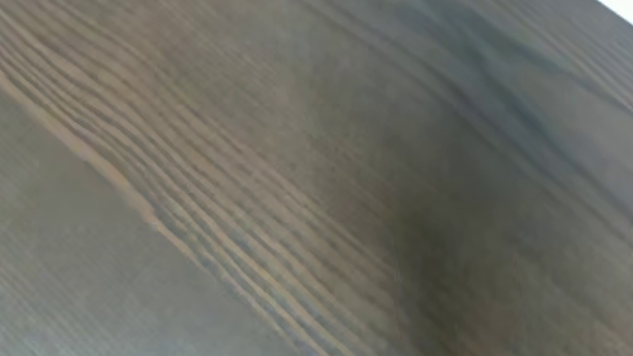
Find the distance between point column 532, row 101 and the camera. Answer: 44.5 cm
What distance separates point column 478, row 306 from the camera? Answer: 38.8 cm
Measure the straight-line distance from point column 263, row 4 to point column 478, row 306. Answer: 26.1 cm
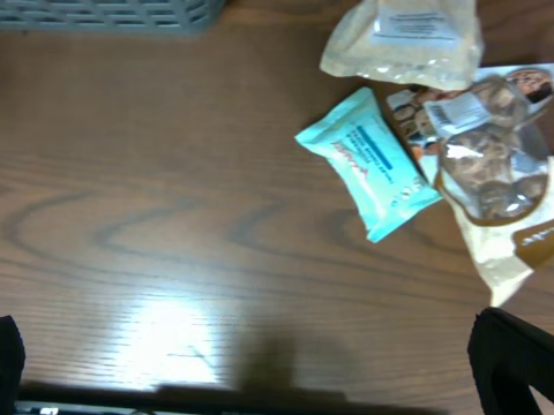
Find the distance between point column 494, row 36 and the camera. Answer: 39.0 cm
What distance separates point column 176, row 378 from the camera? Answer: 37.5 cm
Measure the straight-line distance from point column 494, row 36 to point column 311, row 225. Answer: 26.5 cm
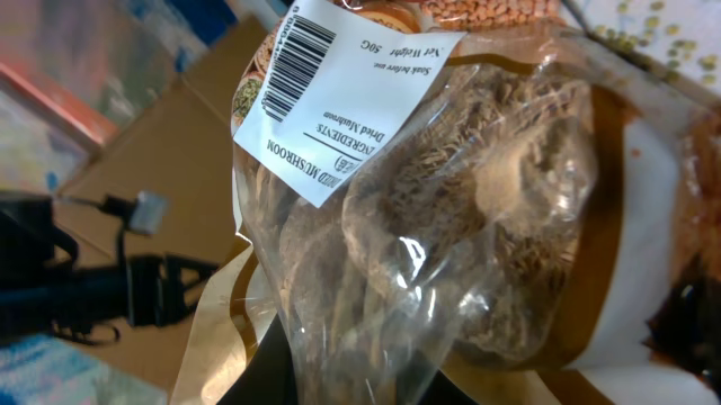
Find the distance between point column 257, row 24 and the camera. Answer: 81.5 cm
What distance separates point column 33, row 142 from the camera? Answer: 71.3 cm
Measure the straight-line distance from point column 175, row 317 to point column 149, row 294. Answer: 3.2 cm
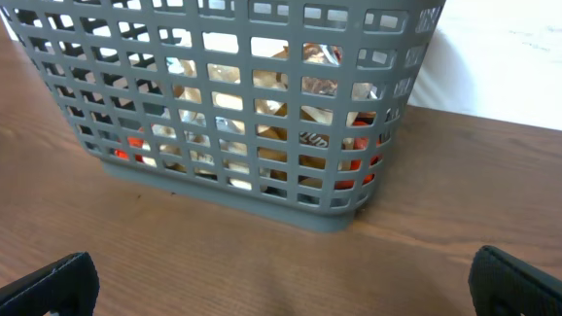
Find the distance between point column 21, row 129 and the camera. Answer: 47.6 cm
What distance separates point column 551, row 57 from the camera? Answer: 46.3 cm
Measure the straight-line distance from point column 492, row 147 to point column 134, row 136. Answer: 48.6 cm
